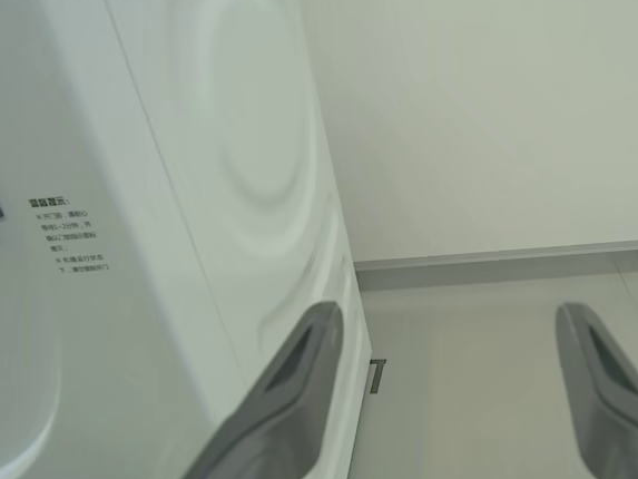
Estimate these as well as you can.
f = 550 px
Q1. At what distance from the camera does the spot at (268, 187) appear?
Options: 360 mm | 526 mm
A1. 526 mm

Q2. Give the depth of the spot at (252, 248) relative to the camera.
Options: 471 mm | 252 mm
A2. 471 mm

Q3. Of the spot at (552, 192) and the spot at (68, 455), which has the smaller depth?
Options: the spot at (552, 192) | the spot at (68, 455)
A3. the spot at (68, 455)

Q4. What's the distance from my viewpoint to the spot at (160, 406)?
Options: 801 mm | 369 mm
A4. 369 mm

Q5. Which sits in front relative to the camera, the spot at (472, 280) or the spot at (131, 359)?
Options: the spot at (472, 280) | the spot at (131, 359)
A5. the spot at (131, 359)

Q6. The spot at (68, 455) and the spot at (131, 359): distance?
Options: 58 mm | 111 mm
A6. 111 mm

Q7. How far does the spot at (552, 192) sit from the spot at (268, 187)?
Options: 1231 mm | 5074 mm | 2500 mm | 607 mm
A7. 607 mm

